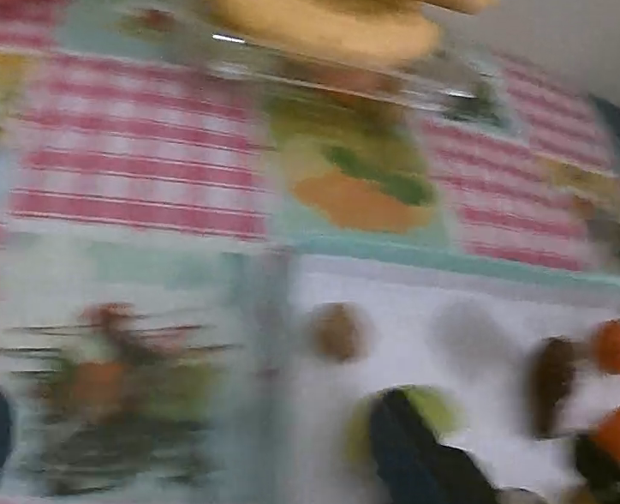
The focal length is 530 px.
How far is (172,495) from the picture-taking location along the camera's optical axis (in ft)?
0.601

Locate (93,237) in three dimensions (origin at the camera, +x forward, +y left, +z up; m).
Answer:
(0.216, 0.094, 0.007)

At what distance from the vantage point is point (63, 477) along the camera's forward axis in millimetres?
169

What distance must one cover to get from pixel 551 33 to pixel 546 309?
30.3cm

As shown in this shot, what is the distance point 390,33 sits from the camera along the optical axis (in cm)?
28.1

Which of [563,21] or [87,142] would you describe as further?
[563,21]

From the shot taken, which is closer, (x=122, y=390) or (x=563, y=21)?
(x=122, y=390)

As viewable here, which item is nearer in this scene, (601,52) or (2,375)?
(2,375)

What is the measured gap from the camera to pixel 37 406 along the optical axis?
0.178 metres

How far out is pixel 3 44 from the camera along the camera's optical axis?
0.253 meters

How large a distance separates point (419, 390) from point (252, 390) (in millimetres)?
70

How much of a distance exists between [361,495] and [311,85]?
202 mm

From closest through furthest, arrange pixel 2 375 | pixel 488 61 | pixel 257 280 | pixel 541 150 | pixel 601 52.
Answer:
pixel 2 375 < pixel 257 280 < pixel 541 150 < pixel 488 61 < pixel 601 52

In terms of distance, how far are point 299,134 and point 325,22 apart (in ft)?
0.219

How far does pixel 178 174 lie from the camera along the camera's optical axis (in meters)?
0.248

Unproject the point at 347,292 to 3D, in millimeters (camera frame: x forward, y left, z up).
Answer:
(250, -18, -19)

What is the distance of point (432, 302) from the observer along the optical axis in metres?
0.268

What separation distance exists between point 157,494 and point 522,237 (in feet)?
0.863

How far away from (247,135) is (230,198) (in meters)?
0.047

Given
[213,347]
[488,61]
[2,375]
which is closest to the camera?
[2,375]

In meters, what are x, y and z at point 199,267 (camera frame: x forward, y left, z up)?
(0.231, 0.049, -0.007)

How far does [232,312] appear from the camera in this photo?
0.229m

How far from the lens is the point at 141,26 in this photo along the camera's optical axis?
30.2cm
